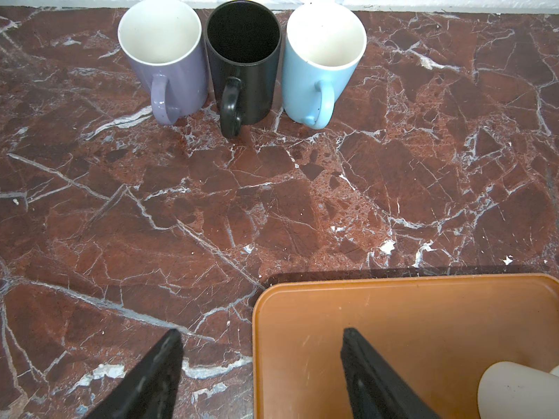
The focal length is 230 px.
### Need to know the nearer one: the surface at (112, 26) or the surface at (11, 142).
the surface at (11, 142)

### Need to know the nearer one: the surface at (315, 190) or the surface at (317, 306).
the surface at (317, 306)

### Need to know the nearer one: the surface at (127, 194) or the surface at (211, 388).
the surface at (211, 388)

### Estimate the distance from the camera to the surface at (183, 269).
approx. 0.263 m

### Find the distance between the surface at (317, 306) and the surface at (183, 269).
approx. 0.157 m

### So how far is the surface at (11, 142) from the surface at (315, 190)?
approx. 0.391 m

